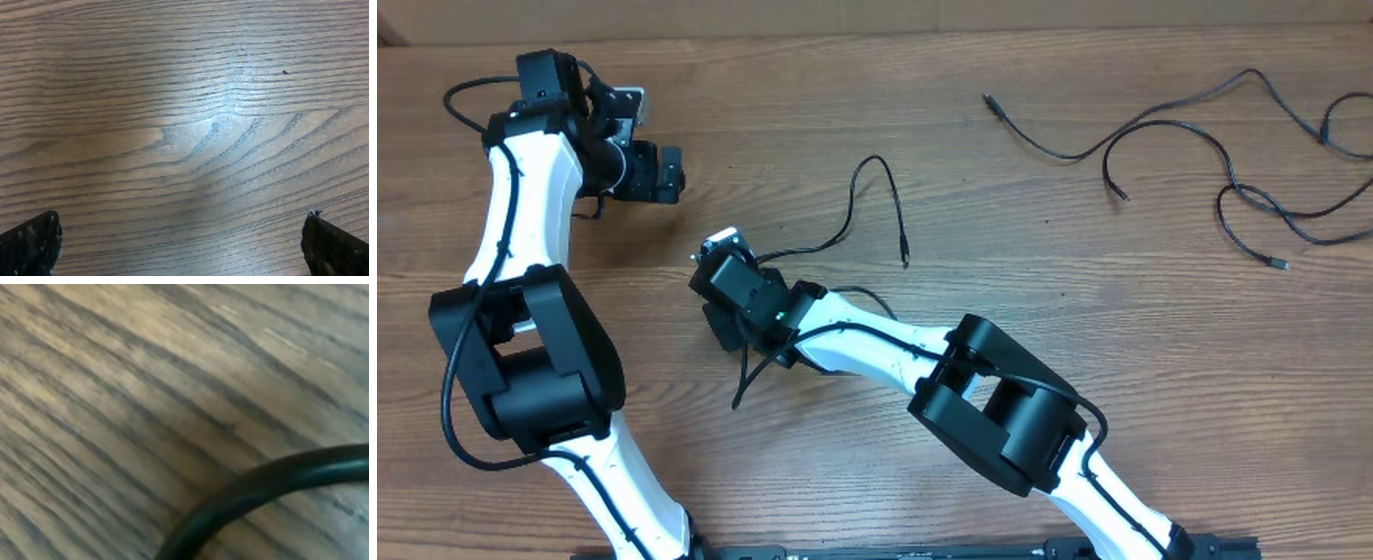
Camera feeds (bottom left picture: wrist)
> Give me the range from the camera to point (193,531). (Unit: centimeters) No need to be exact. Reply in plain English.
It's about 10 cm away.
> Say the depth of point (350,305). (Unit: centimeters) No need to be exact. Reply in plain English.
It's roughly 11 cm from the lens.
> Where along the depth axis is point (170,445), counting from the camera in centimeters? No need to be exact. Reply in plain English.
About 11 cm.
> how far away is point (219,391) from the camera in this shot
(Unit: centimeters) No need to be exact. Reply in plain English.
That's 11 cm.
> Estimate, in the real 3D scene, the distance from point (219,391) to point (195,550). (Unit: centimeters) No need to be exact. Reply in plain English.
It's about 3 cm.
